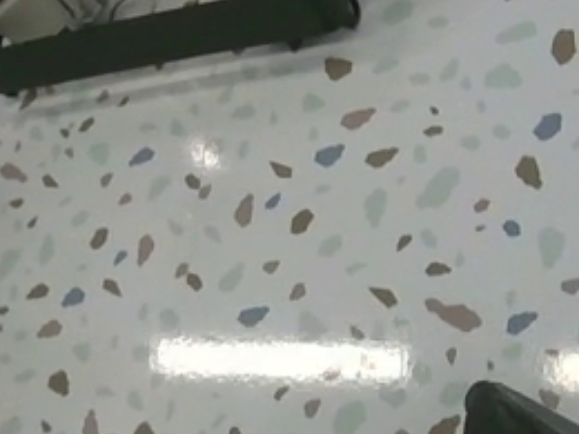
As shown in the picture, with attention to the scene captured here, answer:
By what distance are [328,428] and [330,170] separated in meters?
0.149

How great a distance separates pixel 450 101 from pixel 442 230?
2.95 inches

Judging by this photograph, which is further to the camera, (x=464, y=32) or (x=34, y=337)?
(x=34, y=337)

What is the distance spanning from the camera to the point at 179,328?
1.699ft

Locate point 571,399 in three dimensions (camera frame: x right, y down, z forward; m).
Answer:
(0.130, 0.085, 0.410)

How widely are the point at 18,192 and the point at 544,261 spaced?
0.368 m

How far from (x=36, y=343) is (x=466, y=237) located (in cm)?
28.5

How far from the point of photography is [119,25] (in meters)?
0.531

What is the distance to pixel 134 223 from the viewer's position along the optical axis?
22.13 inches

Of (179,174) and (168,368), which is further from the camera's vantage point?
(179,174)

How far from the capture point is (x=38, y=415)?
0.540 metres

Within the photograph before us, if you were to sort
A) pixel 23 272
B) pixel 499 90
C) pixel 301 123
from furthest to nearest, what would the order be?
pixel 23 272 > pixel 301 123 > pixel 499 90

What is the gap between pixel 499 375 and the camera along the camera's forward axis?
42.8 centimetres

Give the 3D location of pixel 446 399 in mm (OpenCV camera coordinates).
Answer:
(77, 91, 434)

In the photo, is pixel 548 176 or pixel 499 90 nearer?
pixel 548 176

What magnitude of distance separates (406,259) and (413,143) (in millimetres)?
67

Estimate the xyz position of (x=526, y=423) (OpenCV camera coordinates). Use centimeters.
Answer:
(3.3, 2.9, 12.1)

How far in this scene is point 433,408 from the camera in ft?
1.429

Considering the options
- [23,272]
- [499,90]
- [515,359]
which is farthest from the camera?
[23,272]

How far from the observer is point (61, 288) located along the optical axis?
0.570 meters

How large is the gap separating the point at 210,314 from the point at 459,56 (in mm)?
202

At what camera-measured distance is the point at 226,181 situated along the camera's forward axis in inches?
21.37

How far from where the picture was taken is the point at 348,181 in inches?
19.85
